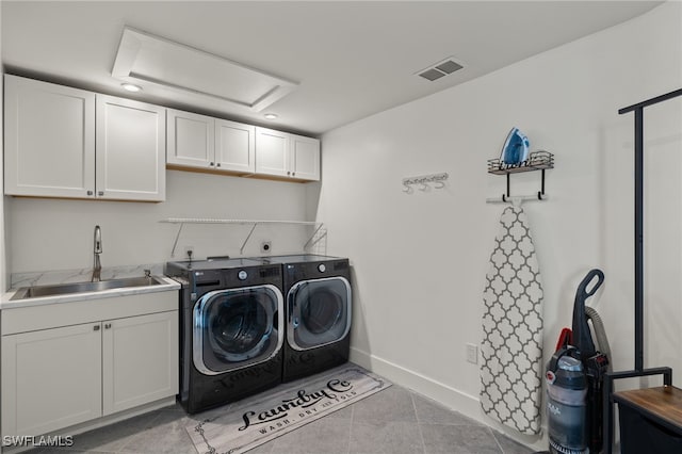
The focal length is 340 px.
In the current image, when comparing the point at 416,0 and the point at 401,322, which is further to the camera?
the point at 401,322

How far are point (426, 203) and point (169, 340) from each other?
2165mm

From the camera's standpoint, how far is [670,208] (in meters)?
1.59

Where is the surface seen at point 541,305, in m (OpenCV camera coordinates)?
(1.18, 0.46, 2.00)

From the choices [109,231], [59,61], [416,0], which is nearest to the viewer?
[416,0]

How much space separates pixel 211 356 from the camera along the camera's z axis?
244 centimetres

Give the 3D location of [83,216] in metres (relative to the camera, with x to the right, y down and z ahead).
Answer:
(-1.99, -0.08, 2.64)

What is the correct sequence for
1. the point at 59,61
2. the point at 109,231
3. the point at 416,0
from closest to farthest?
1. the point at 416,0
2. the point at 59,61
3. the point at 109,231

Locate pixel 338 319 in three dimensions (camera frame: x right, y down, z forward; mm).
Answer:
(-25, 867, 3219)

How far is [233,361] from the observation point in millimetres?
2557

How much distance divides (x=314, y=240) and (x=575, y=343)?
2.62 metres

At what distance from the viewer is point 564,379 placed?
170 centimetres

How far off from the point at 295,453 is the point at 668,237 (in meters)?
2.25

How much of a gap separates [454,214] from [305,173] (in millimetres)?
1681

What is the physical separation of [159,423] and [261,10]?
2598mm

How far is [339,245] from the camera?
3512 mm

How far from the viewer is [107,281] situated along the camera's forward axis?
260cm

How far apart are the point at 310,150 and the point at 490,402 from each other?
2730mm

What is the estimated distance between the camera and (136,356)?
7.60 ft

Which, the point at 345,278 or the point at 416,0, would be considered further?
the point at 345,278

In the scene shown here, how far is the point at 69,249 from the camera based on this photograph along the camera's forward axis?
2.59 meters

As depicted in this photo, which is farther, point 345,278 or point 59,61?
point 345,278

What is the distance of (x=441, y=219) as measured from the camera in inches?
102
